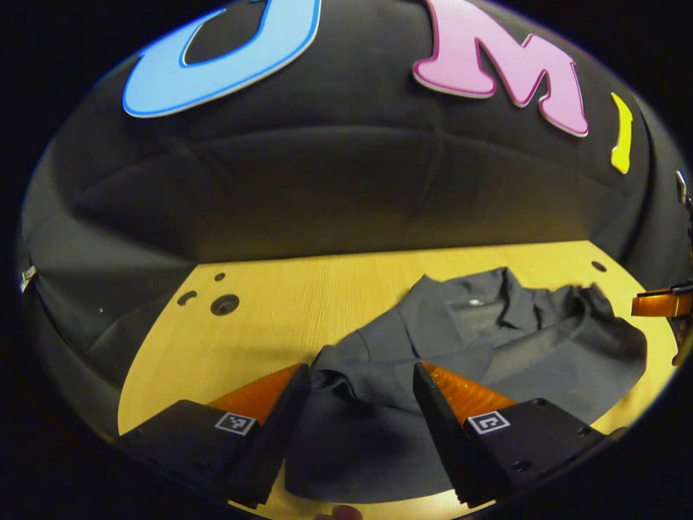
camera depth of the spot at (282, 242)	40 cm
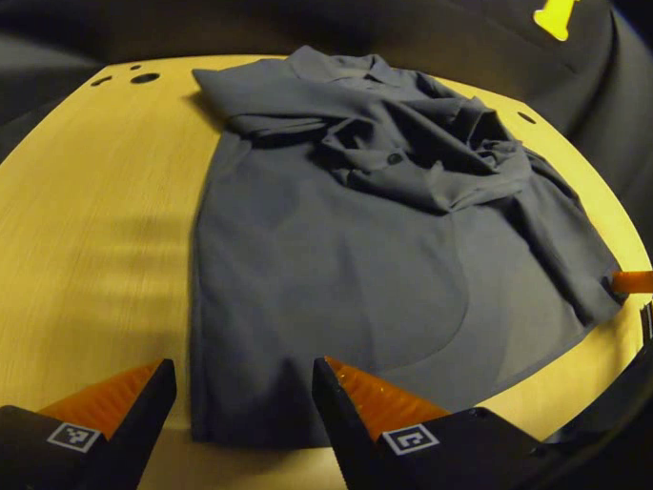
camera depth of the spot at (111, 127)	29 cm
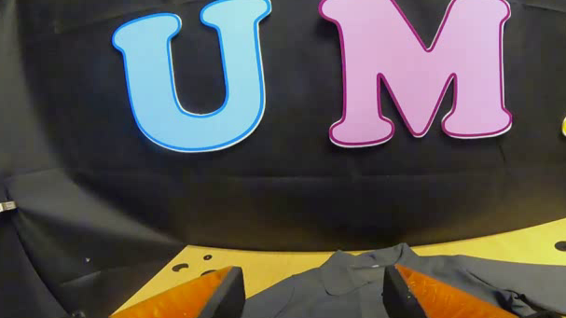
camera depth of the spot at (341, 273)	59 cm
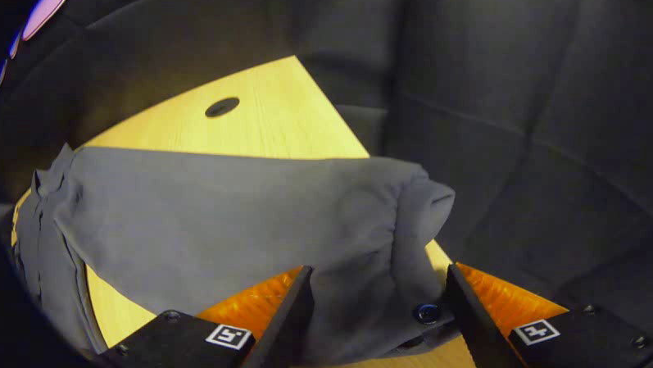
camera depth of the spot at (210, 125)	29 cm
